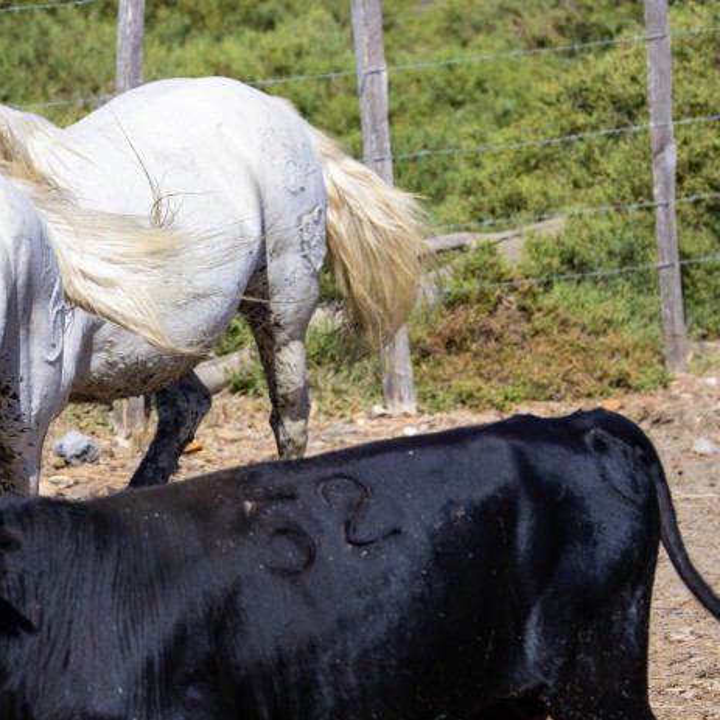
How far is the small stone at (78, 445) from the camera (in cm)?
1843.7
